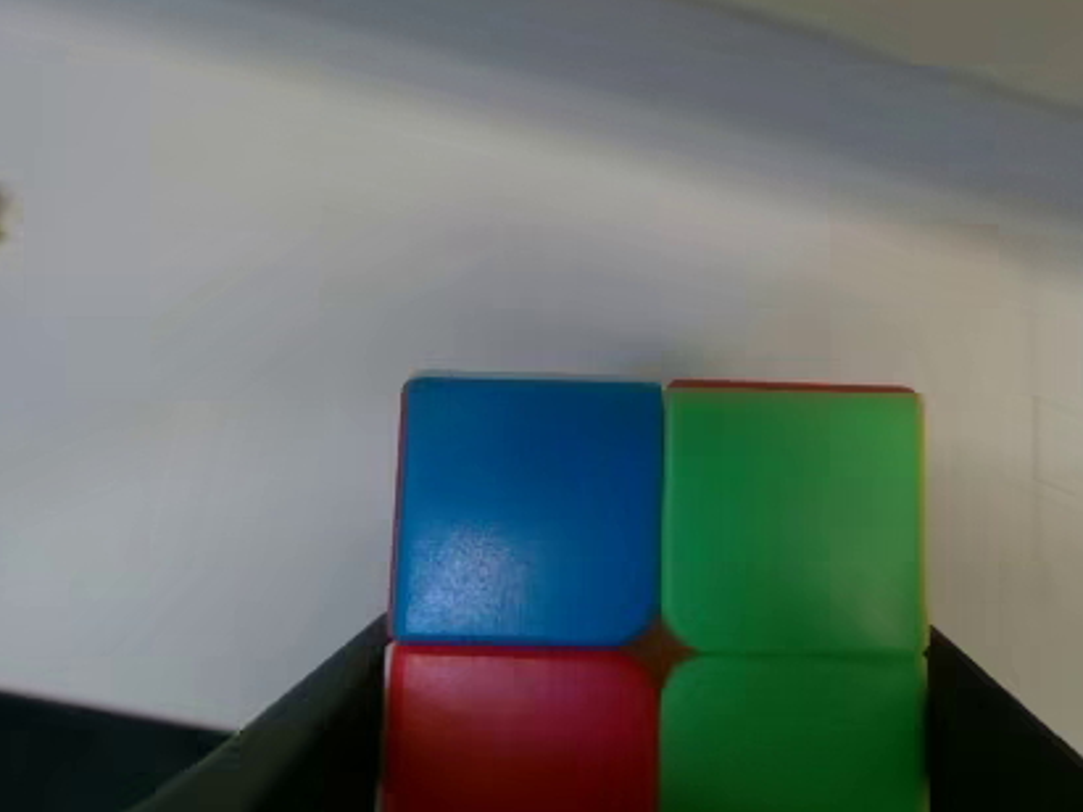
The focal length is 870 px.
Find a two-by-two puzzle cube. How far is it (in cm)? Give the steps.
Location: (657, 678)
Edges: (393, 606), (923, 606)
Size in the image = 923 - 393 = 530 px
Real size: about 4.8 cm
Distance from the camera = focal length * real size / size in the image = 870 * 4.8 / 530 = 7.9 cm
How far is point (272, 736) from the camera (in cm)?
6.5
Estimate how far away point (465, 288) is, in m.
0.191
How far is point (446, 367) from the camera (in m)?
0.182
